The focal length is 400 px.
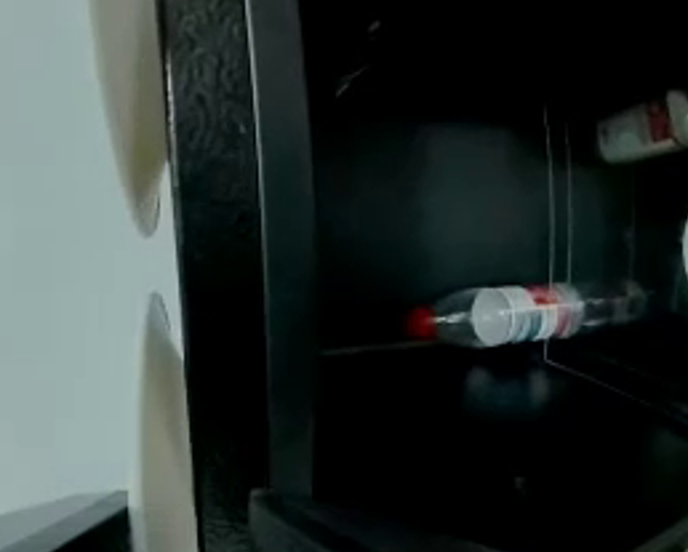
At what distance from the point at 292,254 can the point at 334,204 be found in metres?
0.331

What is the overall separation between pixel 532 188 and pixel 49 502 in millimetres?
717

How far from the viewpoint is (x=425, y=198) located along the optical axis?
447 millimetres

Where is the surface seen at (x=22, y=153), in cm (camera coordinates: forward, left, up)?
(31.6, 31.8, 13.7)

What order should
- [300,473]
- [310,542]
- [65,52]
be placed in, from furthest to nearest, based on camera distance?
[65,52], [300,473], [310,542]

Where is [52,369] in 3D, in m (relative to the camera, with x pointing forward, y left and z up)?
(0.363, 0.321, -0.108)

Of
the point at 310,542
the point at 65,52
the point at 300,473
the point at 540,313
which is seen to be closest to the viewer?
the point at 310,542

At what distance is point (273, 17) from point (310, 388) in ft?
0.298

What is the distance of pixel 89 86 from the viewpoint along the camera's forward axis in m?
0.333

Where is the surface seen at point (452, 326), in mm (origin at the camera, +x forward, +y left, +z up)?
(436, -112, -51)

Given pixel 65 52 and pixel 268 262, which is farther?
pixel 65 52

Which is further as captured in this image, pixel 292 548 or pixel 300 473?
pixel 300 473

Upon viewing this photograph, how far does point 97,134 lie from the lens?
34.5 cm

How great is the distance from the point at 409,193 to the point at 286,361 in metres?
0.362

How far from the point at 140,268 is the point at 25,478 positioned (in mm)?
326

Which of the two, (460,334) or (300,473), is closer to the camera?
(300,473)

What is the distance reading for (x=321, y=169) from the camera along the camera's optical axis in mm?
401

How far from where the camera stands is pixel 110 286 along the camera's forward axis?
1.234 feet

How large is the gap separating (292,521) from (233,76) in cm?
9.8

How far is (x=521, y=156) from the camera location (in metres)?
0.482

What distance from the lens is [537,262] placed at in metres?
0.505

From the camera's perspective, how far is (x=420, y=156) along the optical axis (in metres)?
0.438

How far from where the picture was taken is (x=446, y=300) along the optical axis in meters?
0.456
